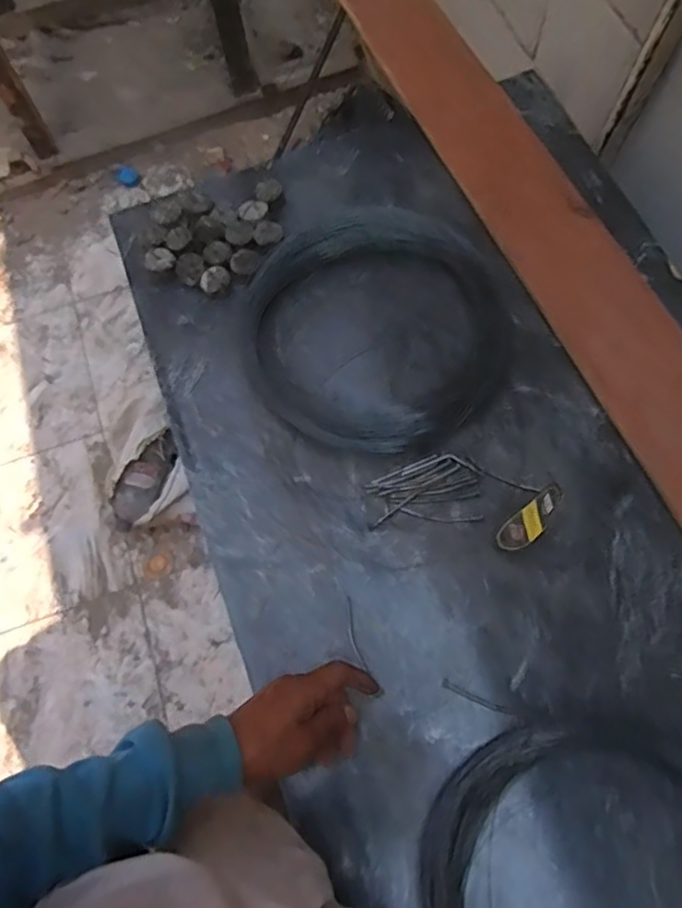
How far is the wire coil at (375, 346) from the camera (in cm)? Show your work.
Edges: (243, 331), (508, 332)
Real size ≈ 30.1 cm
Apparent size = √((508 − 243)² + (332 − 331)²) = 265 px
Focal length ≈ 660 px
Distance from the camera = focal length × real size / apparent size = 660 × 30.1 / 265 = 75.0 cm
